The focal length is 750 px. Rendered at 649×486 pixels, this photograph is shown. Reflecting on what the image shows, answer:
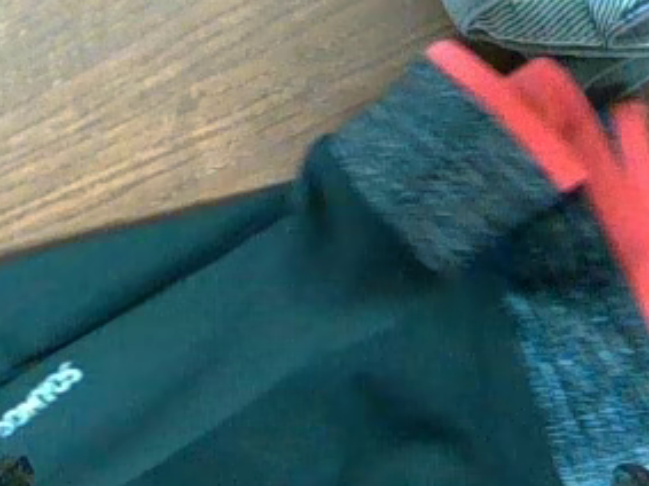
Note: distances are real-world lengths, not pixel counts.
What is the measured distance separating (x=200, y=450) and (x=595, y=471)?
12.3 cm

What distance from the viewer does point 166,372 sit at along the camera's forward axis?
246mm

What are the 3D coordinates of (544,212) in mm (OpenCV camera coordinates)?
(63, -9, 214)

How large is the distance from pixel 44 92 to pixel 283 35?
0.105m

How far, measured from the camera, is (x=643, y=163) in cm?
21.3

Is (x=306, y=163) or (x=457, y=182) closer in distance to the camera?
(x=457, y=182)

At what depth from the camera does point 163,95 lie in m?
0.290

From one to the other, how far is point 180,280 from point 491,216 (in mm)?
114

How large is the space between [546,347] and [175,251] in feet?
0.439

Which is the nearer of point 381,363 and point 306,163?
point 381,363

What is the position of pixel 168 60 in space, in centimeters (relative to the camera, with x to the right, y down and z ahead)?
(-6.1, -7.2, 29.3)

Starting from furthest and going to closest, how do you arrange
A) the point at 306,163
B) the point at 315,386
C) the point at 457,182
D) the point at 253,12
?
the point at 253,12 → the point at 306,163 → the point at 315,386 → the point at 457,182

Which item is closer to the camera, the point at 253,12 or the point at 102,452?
the point at 102,452

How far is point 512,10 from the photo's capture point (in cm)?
22.5

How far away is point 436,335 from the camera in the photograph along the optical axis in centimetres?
23.1

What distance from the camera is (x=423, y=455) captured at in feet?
0.745

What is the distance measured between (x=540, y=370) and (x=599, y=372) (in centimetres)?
1.7

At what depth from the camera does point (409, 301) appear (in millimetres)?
230

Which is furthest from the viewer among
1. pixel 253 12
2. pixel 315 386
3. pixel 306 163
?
pixel 253 12

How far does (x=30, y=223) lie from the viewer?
0.973ft

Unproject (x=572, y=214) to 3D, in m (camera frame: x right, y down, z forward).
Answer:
(0.071, -0.008, 0.214)

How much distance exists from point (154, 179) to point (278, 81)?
2.37 inches

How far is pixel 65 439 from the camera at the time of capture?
250 mm
